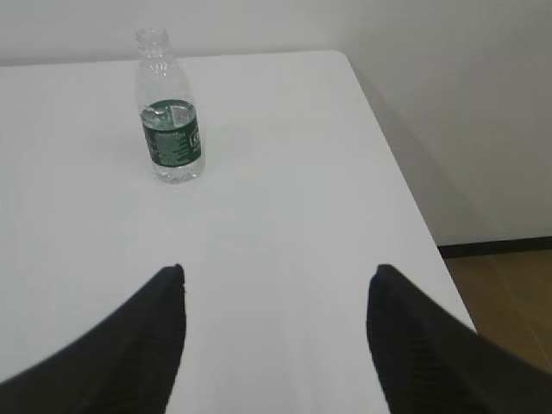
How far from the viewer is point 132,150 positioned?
544 mm

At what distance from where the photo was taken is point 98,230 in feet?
1.48

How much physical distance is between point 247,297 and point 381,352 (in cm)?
30.2

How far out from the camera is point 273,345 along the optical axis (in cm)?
36.9

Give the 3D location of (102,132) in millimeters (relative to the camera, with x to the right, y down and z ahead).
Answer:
(-234, -79, 568)

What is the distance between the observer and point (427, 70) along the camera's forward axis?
0.80 meters

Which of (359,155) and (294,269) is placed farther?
(359,155)

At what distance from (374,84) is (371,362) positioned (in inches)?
22.78

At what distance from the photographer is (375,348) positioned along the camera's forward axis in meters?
0.11

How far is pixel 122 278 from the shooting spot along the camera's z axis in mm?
412

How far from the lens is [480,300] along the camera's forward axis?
51.19 inches

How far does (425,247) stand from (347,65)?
37.4 cm

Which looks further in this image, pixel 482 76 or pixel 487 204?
pixel 487 204

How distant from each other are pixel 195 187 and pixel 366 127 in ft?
0.83

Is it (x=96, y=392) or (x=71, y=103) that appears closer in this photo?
(x=96, y=392)

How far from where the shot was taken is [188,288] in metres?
0.41

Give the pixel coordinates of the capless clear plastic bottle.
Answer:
(170, 121)

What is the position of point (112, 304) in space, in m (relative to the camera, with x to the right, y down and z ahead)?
(-0.152, 0.103, 0.392)
